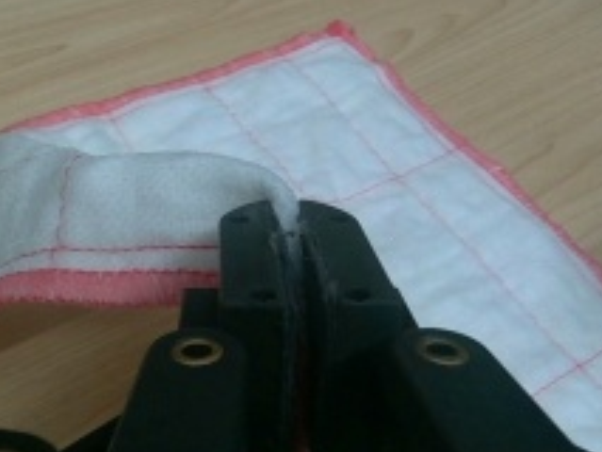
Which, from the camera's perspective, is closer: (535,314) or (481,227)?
(535,314)

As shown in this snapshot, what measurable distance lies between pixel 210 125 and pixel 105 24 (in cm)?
8.2

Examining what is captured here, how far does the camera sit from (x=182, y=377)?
66mm

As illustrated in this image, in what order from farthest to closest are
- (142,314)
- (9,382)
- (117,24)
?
(117,24), (142,314), (9,382)

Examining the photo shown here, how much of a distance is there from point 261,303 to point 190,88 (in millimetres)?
203

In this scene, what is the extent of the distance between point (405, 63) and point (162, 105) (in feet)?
0.42

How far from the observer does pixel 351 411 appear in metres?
0.08

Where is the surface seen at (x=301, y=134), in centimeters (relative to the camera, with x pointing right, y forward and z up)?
(-0.1, 26.0, 3.8)

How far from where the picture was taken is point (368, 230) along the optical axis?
0.24m

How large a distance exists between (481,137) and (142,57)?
0.16 metres

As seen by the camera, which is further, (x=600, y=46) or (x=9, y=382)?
(x=600, y=46)

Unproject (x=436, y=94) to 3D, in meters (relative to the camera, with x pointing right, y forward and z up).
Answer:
(0.063, 0.303, 0.062)

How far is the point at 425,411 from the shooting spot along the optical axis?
0.06 meters

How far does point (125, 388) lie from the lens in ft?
0.57

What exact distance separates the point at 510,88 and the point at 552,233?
0.306 ft

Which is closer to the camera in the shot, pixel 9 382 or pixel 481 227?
pixel 9 382

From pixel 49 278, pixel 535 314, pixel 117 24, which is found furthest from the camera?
pixel 117 24

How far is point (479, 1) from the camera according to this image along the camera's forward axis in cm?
37.0

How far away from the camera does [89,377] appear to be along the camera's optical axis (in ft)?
0.57

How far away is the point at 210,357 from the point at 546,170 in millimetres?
248

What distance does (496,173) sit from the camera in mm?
274

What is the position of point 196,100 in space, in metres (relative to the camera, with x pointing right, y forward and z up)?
(-0.045, 0.259, 0.054)

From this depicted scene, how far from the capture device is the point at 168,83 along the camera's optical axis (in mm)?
262
